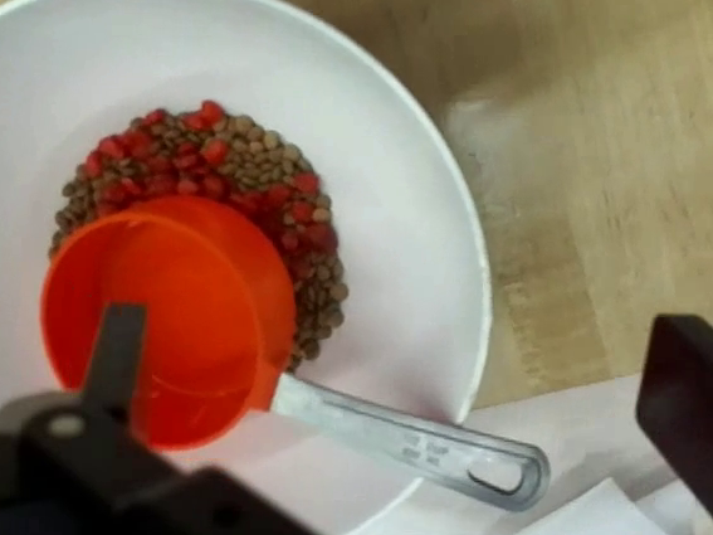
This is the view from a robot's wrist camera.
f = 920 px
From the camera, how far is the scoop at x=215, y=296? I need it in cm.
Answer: The depth is 28.5 cm.
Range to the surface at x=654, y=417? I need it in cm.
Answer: That's 16.6 cm.
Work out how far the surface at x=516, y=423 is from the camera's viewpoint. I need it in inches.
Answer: Its depth is about 13.2 in.
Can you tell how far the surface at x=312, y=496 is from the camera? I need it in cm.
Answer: Its depth is about 28.0 cm.
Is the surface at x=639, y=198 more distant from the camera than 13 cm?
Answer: yep
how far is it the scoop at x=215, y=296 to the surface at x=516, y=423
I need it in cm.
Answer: ~12.0 cm
